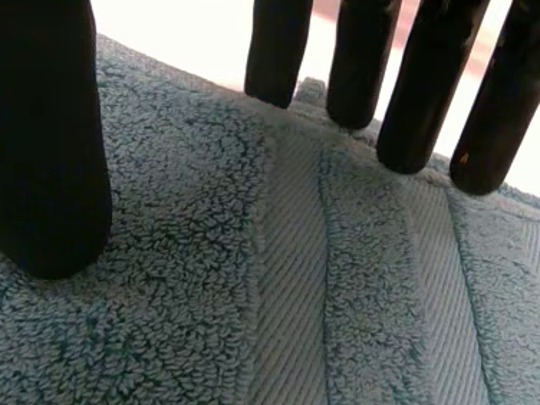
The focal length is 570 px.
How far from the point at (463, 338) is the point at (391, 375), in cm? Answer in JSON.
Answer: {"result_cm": 2.4}
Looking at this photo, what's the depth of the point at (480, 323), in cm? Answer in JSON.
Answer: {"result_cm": 12.3}
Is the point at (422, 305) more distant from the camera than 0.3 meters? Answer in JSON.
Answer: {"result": false}
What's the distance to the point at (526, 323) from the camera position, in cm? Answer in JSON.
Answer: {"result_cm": 12.9}
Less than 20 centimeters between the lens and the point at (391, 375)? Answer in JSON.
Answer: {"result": true}
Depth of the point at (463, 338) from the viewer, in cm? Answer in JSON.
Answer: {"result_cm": 11.9}
